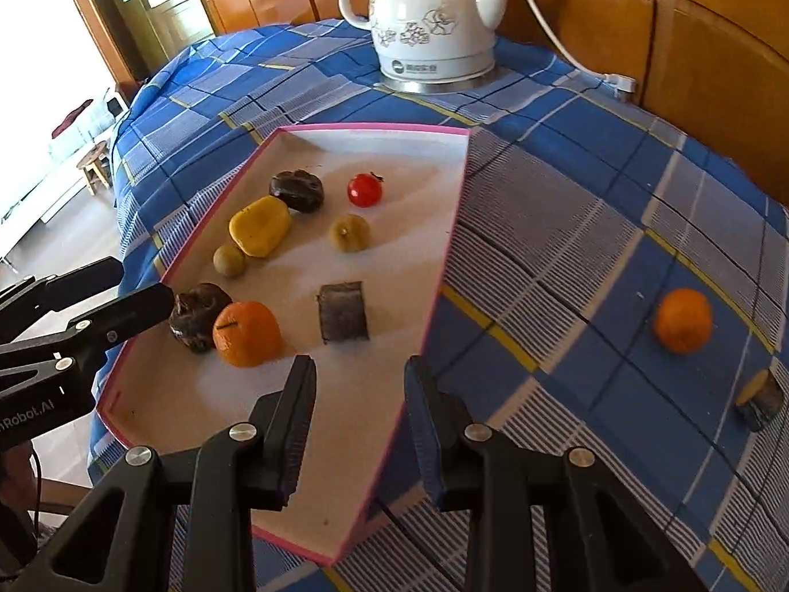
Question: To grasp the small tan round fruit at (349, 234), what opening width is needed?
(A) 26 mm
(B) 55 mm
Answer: (A)

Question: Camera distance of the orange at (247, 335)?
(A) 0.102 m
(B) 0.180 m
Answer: (B)

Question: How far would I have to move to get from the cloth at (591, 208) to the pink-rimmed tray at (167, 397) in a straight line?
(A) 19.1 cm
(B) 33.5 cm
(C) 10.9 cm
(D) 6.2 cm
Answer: (B)

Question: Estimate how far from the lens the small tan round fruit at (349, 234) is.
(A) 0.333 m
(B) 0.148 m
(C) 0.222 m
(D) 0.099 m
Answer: (C)

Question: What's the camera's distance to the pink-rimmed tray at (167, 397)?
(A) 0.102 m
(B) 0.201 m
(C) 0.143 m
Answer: (B)

